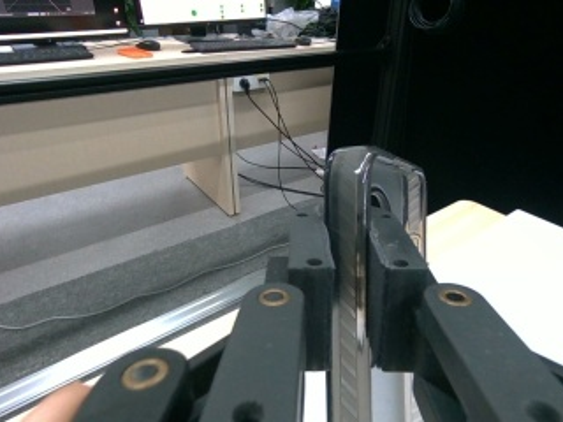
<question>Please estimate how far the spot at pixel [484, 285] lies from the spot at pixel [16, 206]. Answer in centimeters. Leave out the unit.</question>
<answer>213.7</answer>
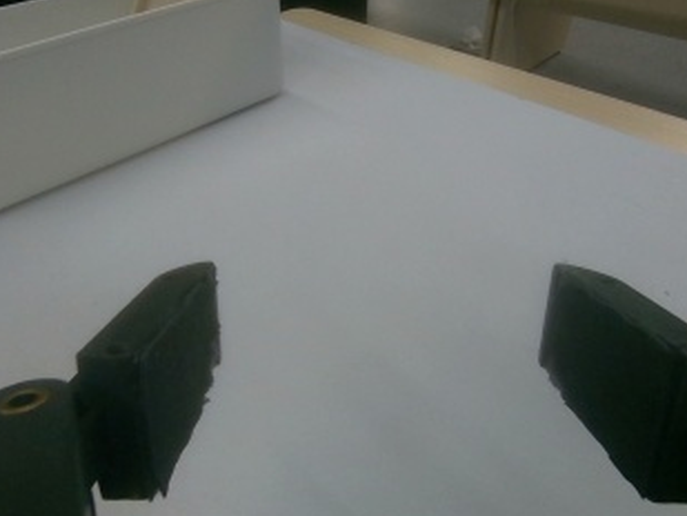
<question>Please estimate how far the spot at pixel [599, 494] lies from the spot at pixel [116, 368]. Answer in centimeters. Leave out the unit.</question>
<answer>18.7</answer>
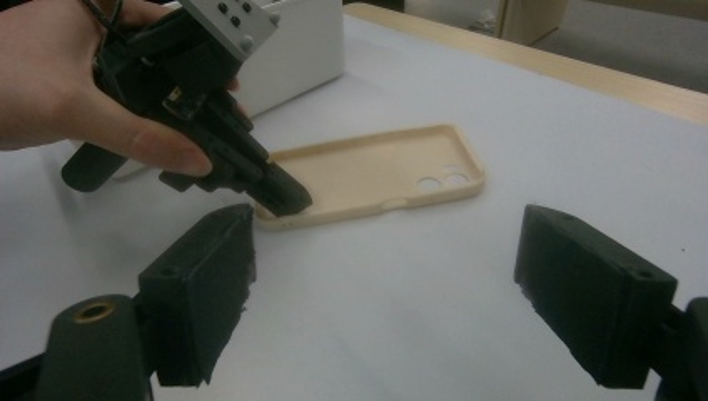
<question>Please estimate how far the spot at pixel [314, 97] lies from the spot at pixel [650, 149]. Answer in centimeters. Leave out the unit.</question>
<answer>29.3</answer>
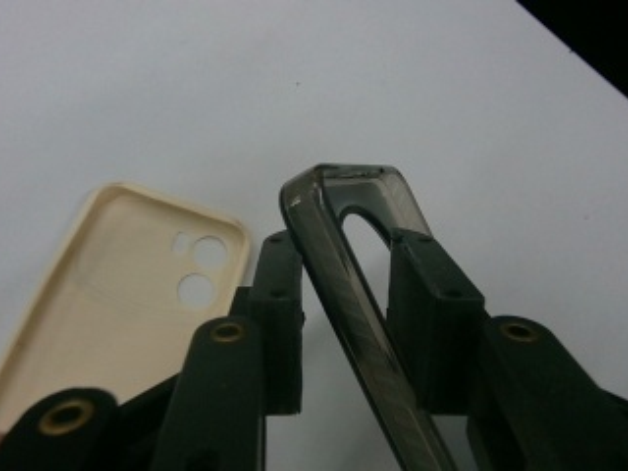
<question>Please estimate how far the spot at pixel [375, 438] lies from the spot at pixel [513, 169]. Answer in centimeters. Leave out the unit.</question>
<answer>19.8</answer>
